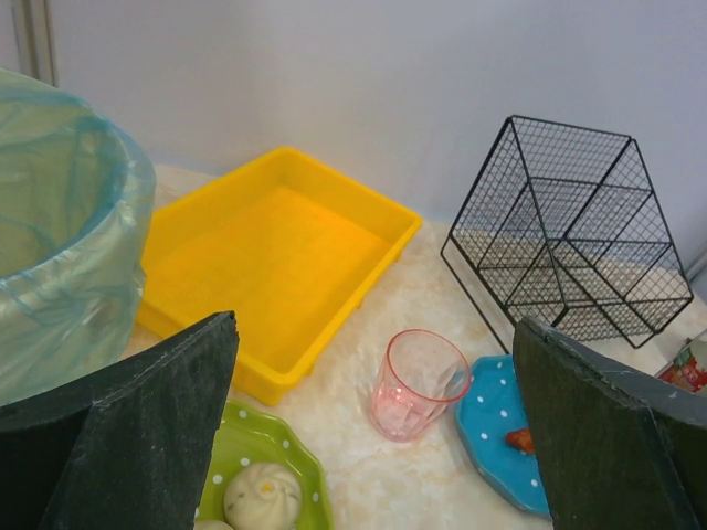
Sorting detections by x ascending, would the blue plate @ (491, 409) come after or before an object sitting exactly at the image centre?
after
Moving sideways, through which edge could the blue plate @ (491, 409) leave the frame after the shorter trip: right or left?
right
